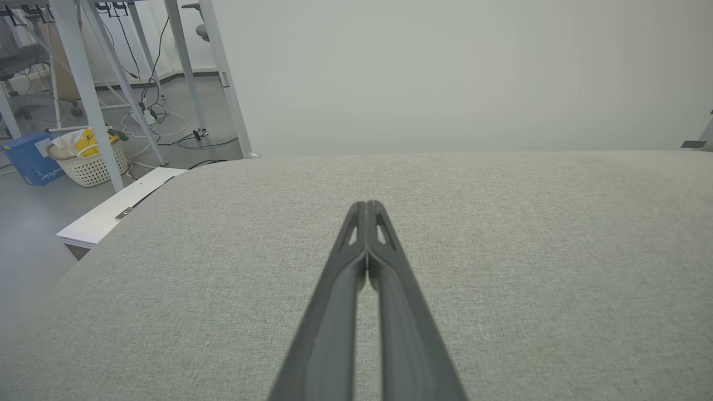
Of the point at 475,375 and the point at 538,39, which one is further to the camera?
the point at 538,39

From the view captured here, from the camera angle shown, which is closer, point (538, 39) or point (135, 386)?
point (135, 386)

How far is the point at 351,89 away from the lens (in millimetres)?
634

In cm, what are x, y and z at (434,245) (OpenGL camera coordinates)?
(8.0, -5.7, -27.6)

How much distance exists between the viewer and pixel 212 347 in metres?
0.209

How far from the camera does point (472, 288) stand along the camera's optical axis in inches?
9.27

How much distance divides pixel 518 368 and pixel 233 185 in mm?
393

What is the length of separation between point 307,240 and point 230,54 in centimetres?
54.3

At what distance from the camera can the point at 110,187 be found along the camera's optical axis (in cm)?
125.4

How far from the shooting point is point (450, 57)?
1.885 ft

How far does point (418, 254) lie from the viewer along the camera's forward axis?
0.879 ft

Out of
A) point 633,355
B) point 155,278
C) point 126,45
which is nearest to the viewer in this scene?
point 633,355

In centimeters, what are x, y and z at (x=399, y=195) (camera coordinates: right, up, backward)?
(5.5, -0.7, -34.8)

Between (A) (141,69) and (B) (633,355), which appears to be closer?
(B) (633,355)

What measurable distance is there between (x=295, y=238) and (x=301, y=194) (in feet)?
0.279

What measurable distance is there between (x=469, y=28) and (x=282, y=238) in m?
0.547

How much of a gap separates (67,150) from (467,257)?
5.885ft

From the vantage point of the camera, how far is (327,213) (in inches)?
12.90

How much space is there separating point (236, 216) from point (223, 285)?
10.4 centimetres

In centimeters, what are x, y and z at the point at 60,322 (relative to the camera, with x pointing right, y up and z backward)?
(-27.6, -12.4, -23.3)

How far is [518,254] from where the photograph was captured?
26.2 centimetres

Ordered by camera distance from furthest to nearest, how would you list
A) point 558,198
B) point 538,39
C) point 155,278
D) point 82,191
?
point 82,191 → point 538,39 → point 558,198 → point 155,278

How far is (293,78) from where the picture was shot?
0.633 meters
